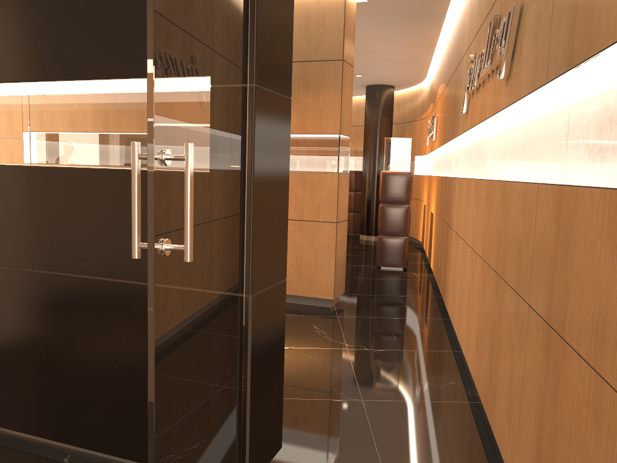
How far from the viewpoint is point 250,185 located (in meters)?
2.22

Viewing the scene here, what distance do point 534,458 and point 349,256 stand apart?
7280 millimetres

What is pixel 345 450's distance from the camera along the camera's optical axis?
285cm

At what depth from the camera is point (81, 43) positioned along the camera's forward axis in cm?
244

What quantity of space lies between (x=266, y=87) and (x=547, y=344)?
4.95 ft

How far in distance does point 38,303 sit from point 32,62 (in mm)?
1172

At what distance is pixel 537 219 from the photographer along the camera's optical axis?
2201 millimetres

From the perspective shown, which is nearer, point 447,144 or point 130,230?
point 130,230

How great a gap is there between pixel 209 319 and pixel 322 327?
329 centimetres

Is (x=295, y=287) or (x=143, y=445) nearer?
(x=143, y=445)

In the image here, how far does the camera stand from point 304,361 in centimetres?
415

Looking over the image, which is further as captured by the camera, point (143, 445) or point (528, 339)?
point (143, 445)

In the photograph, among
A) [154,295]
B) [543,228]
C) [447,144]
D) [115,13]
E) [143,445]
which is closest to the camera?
[154,295]

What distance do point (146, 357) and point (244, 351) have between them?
20.3 inches

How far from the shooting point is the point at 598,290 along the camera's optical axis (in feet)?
4.98

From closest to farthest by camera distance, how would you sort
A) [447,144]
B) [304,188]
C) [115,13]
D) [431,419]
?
[115,13], [431,419], [304,188], [447,144]

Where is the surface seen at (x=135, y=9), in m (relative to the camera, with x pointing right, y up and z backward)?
(-0.75, 0.97, -2.33)

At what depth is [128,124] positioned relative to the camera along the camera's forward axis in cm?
240

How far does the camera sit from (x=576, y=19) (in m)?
1.82

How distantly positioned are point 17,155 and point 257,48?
1368 millimetres

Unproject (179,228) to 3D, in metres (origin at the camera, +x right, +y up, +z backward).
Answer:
(-0.37, 0.01, -1.54)

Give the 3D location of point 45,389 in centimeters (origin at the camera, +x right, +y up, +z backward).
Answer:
(-134, -80, -272)

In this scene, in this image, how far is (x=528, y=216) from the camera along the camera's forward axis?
2.34m
